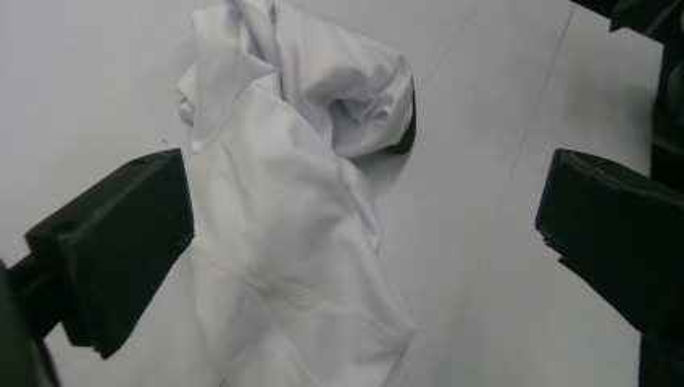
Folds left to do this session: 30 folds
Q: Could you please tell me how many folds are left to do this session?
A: There are 30 folds left to do this session.
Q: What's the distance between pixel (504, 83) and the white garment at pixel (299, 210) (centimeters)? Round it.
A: 25 cm
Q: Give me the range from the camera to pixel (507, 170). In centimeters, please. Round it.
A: 26 cm
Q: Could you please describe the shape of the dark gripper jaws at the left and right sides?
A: Blocky, with angled edges
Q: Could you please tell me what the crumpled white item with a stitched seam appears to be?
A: It appears to be a white fabric garment.
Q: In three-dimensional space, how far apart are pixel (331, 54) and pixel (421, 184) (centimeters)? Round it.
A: 11 cm
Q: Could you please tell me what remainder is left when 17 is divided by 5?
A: The remainder is 2
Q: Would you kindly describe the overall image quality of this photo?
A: Dim, soft and slightly grainy
